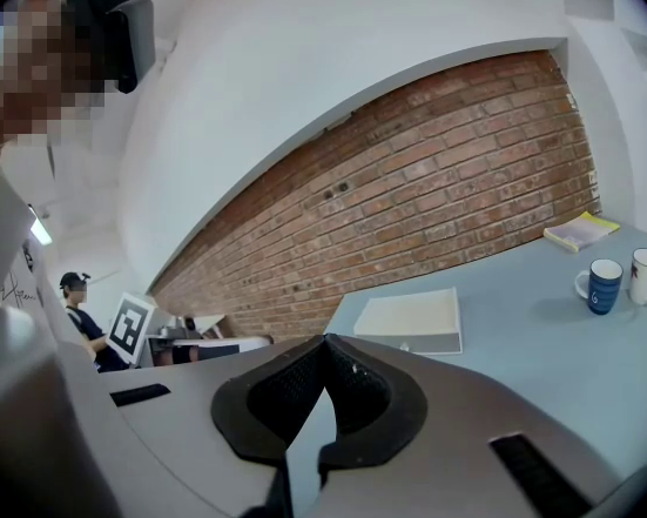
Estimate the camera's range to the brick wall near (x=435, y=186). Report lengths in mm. About 513 mm
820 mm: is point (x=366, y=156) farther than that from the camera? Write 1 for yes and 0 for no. 0
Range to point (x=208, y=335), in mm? About 1331 mm
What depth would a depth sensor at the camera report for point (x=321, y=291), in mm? About 874 mm
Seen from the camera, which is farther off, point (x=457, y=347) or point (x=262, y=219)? Point (x=262, y=219)
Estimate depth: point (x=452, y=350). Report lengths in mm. About 296 mm
